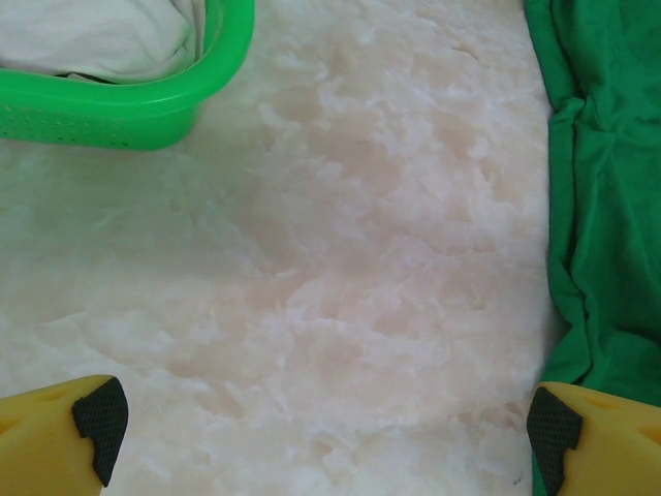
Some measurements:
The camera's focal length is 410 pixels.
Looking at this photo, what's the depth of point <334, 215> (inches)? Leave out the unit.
11.3

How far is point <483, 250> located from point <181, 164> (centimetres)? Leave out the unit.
22.8

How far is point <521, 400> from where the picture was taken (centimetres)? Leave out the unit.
27.4

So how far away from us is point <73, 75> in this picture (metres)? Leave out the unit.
0.222

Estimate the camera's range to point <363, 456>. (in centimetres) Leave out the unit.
24.0

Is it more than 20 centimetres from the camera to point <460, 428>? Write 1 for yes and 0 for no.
1

